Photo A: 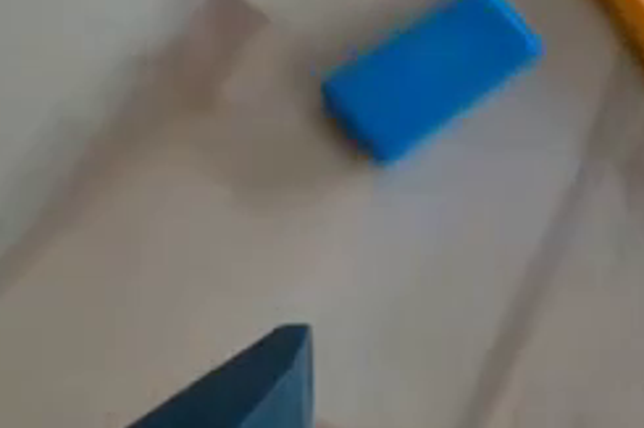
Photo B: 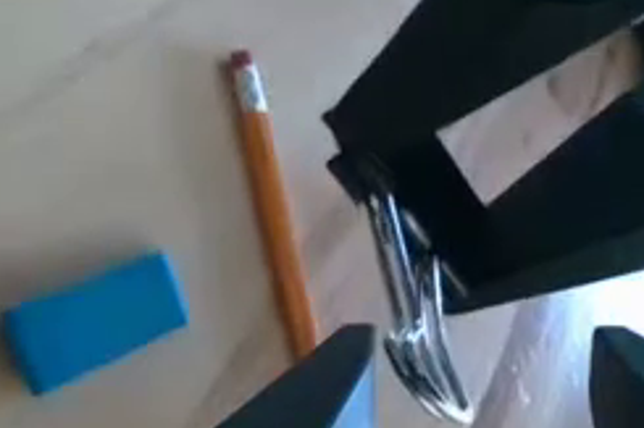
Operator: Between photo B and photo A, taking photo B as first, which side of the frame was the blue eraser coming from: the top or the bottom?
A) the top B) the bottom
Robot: B
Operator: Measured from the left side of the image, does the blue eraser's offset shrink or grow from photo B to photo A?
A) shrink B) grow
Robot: B
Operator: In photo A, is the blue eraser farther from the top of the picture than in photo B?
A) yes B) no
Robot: B
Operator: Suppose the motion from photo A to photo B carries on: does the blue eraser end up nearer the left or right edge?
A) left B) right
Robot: A
